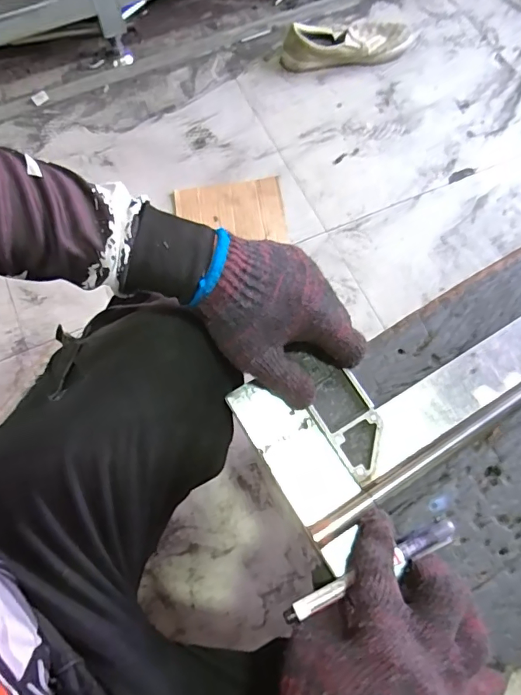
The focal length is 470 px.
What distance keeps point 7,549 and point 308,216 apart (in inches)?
29.52

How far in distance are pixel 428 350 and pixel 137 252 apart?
0.836 feet

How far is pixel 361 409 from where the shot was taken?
0.374 meters

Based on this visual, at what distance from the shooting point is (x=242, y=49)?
3.485 ft

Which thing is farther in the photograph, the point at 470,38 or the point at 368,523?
the point at 470,38

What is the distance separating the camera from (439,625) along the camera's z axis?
0.916 feet

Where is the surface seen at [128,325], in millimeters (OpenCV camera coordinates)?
(-111, -19, 393)

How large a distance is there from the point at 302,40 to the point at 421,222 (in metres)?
0.462

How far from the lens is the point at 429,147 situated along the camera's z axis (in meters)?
0.977

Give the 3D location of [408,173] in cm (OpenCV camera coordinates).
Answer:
(30.2, -35.6, 95.4)

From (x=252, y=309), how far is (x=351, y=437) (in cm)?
12.6

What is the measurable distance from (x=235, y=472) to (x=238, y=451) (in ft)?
0.111

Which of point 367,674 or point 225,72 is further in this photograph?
point 225,72

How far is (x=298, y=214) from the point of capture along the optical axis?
921 mm

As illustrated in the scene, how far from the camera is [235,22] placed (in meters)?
1.079

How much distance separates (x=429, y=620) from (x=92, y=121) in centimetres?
108.8

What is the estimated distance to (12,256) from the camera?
30.0 cm

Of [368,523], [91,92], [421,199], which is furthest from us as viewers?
[91,92]

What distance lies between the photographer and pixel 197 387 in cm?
37.3

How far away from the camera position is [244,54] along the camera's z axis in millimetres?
1057

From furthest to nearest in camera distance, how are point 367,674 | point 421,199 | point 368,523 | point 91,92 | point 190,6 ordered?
point 190,6 > point 91,92 > point 421,199 > point 368,523 > point 367,674

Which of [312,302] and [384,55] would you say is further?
[384,55]

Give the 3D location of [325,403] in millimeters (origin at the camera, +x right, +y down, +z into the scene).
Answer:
(52, 45, 376)
